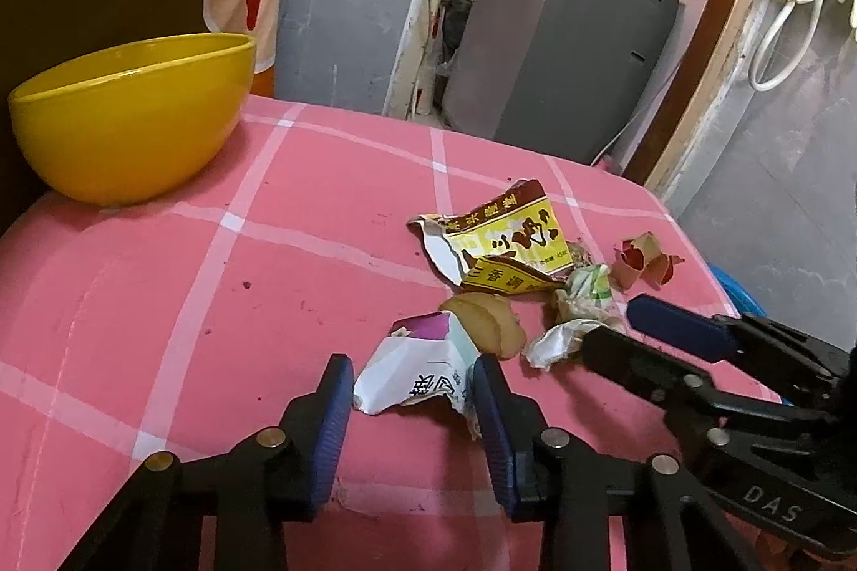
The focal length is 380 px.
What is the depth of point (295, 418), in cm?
8.7
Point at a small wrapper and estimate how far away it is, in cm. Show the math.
Location: (509, 245)
Edge pixels: (486, 203), (517, 293)
Apparent size = sqrt((517 - 486)**2 + (293 - 203)**2) = 95 px
Actual size ~ 4.6 cm
Distance = focal length * actual size / apparent size = 380 * 4.6 / 95 = 18.4 cm
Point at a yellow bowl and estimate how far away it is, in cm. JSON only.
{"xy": [121, 124], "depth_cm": 10.5}
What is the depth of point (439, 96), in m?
1.53
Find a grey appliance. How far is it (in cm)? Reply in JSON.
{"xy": [564, 34], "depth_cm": 86.1}
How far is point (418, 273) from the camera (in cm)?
17.4
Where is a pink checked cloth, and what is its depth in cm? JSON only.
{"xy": [111, 338], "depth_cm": 9.9}
